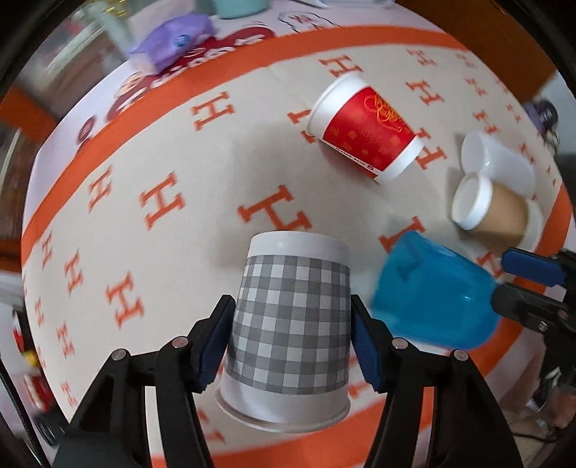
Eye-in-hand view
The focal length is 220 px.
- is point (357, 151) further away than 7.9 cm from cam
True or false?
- true
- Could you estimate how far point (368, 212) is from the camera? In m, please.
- Roughly 0.17 m from the viewpoint.
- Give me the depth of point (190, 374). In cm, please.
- Roughly 6 cm.
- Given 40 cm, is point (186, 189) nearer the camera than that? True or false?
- true
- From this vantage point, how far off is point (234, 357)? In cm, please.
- It's about 9 cm away.
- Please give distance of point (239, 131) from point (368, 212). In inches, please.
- I get 6 in.
